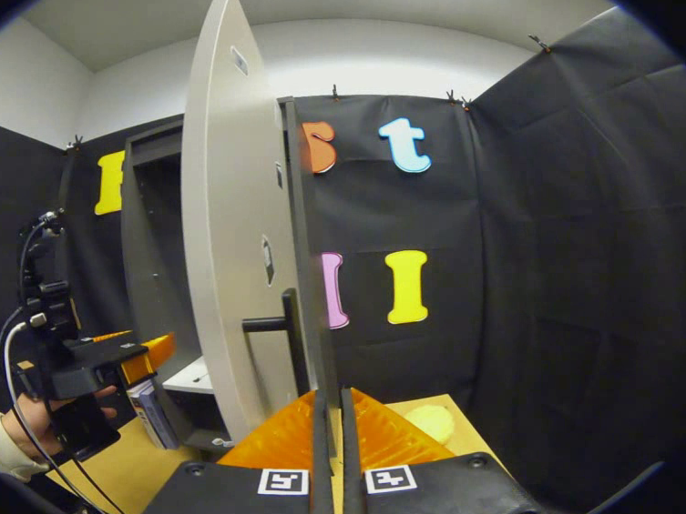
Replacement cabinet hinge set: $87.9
Q1. Straight-line distance, the point at column 432, row 422 to the door at column 227, row 242 in cm?
A1. approx. 70.2 centimetres

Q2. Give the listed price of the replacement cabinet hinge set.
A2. The hinge set is listed at $87.9.

Q3. How far from the camera would you say the door at column 227, row 242 is in cm?
A3. approx. 14.7 centimetres

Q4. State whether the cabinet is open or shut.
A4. The cabinet is open.

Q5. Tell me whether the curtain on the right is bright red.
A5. No, it's black

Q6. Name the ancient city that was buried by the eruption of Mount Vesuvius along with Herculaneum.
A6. Pompeii

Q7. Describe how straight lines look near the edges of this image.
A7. Curved, with wide-angle distortion

